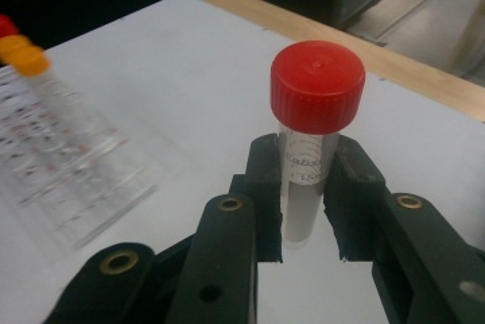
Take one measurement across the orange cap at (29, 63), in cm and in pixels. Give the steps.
Physical size ≈ 2.0 cm
Edges: (22, 49), (35, 74)
Apparent size = √((35 − 22)² + (74 − 49)²) = 28 px
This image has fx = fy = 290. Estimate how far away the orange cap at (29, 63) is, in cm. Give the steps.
Depth = focal length × physical size ÷ apparent size = 290 × 2.0 ÷ 28 = 20.7 cm
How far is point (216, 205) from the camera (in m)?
0.073
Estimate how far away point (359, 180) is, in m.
0.076
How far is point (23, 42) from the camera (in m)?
0.205
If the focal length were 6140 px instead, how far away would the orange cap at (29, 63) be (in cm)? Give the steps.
Depth = focal length × physical size ÷ apparent size = 6140 × 2.0 ÷ 28 = 438.6 cm
